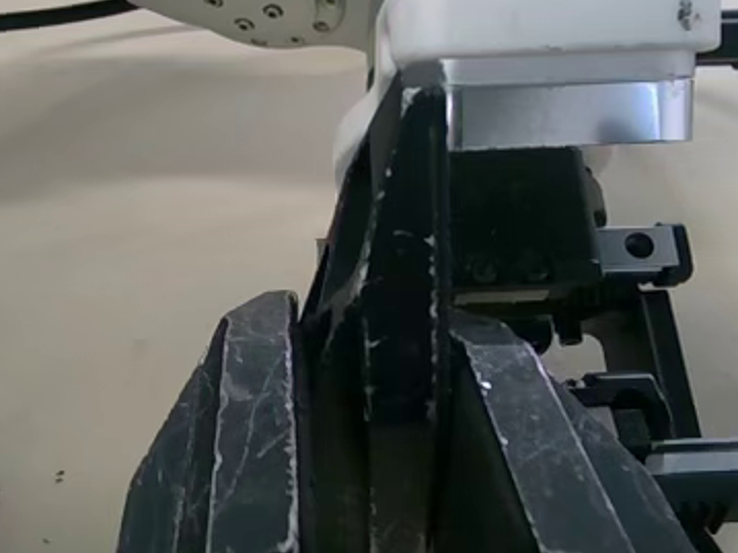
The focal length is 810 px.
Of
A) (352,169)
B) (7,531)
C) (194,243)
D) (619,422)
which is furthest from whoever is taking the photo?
(194,243)

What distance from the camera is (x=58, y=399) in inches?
7.96

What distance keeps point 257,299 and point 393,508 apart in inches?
1.02

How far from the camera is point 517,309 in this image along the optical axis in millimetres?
151

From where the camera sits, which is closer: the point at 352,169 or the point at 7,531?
the point at 352,169

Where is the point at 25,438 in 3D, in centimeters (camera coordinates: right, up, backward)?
(-8.6, -4.1, -19.5)

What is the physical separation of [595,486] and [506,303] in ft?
0.272

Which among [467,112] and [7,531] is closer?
[467,112]

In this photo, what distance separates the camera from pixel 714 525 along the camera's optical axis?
118mm

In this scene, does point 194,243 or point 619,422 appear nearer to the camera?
point 619,422

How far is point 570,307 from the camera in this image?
15.4 cm

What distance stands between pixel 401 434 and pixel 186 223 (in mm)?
176

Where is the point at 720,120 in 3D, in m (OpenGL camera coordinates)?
(0.110, 0.049, -0.255)

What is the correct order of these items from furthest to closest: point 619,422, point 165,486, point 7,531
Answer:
point 7,531 → point 619,422 → point 165,486

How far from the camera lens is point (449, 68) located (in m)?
0.097

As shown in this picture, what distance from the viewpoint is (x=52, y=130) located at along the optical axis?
271mm

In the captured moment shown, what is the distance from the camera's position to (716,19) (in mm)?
99

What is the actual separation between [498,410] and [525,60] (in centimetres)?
4.7

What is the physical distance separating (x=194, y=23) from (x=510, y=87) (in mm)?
145

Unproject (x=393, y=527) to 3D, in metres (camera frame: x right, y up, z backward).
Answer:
(0.002, -0.025, -0.080)

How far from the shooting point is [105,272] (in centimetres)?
22.9

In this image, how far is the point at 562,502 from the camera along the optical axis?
0.064 m
